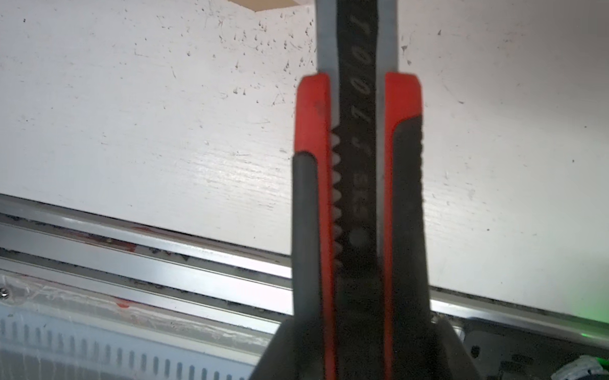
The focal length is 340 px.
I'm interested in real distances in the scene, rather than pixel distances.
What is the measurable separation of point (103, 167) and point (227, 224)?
10.8cm

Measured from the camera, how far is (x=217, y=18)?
248 mm

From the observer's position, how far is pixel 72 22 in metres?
0.278

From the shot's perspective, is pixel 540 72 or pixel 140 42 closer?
pixel 540 72

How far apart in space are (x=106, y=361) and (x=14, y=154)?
0.596 ft

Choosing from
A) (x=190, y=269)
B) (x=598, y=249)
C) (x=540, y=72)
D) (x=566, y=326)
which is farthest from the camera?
(x=190, y=269)

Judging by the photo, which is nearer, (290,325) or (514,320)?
(290,325)

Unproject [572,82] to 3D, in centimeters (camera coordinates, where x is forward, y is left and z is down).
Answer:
(19.6, -17.9, -6.6)

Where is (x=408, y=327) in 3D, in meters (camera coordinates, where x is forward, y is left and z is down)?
(0.073, -0.022, 0.026)

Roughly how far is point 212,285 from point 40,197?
0.519 ft

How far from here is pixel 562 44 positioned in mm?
191

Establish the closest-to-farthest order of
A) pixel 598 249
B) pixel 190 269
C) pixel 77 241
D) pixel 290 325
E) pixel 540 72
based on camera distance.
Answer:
1. pixel 290 325
2. pixel 540 72
3. pixel 598 249
4. pixel 190 269
5. pixel 77 241

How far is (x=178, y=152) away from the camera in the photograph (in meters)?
0.287

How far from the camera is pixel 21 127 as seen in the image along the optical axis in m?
0.316

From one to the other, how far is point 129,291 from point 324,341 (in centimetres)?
29.9

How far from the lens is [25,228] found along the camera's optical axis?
1.132 ft

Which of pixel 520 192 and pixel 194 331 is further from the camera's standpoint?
pixel 194 331

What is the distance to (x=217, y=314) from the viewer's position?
31.8 cm

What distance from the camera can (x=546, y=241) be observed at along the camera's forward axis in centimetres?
23.0

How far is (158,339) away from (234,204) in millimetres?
136

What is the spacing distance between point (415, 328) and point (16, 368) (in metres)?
0.431

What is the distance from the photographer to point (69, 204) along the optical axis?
0.326 meters

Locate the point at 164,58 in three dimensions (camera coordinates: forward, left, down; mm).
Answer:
(267, 101, -93)
